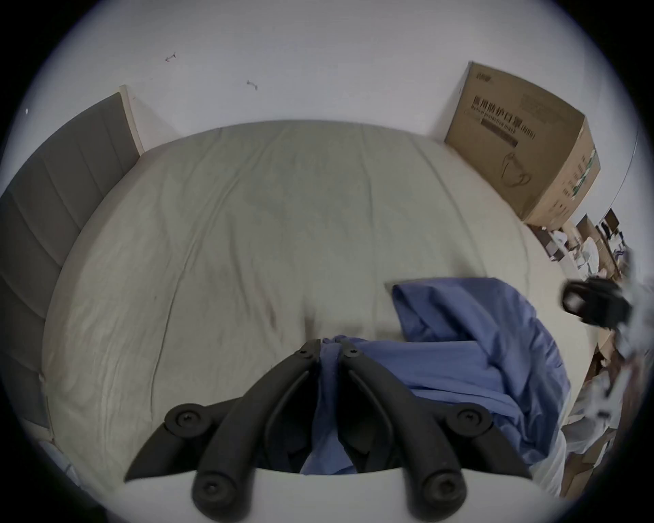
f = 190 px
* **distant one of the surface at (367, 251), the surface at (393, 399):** the surface at (367, 251)
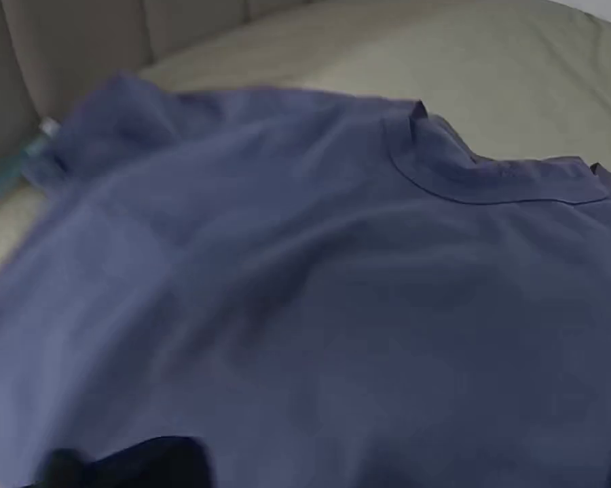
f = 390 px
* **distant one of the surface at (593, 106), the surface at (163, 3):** the surface at (163, 3)
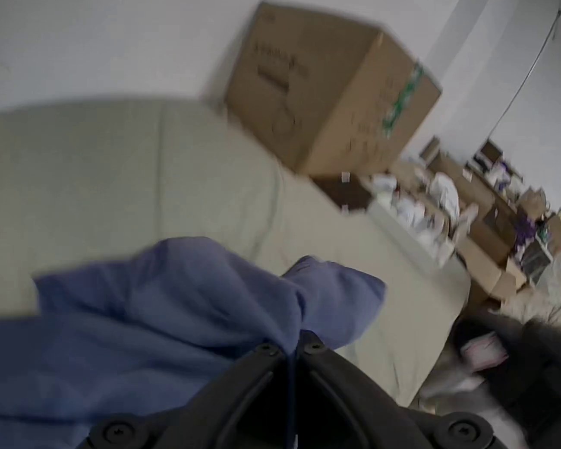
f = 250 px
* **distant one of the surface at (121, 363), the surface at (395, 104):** the surface at (395, 104)
